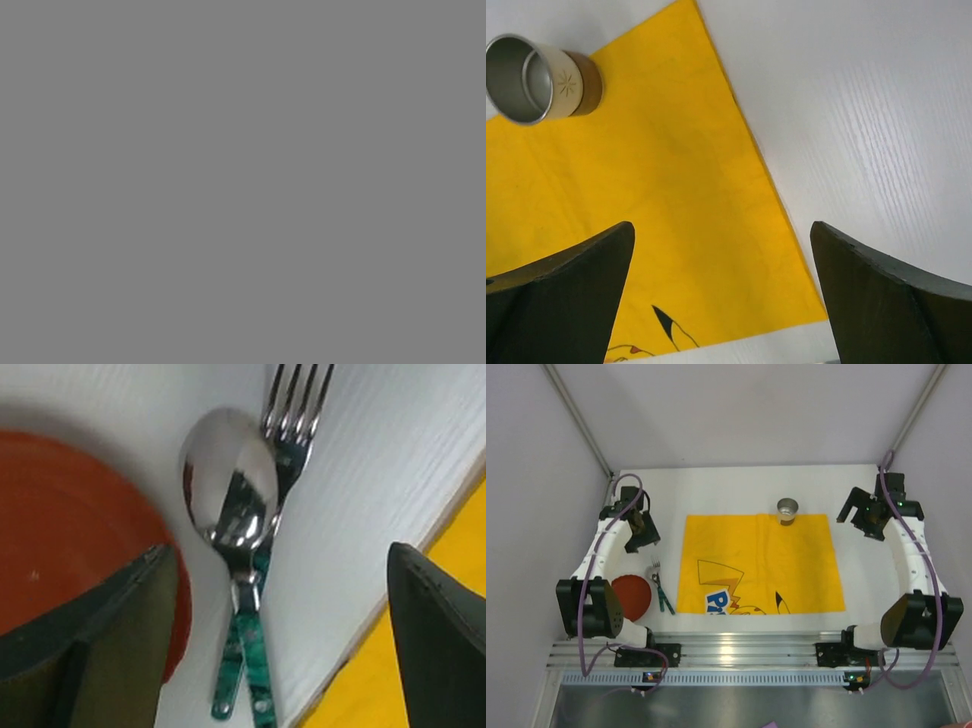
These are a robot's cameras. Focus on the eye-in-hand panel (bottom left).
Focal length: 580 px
the fork at [290, 447] separation from fingertips: 11.7 centimetres
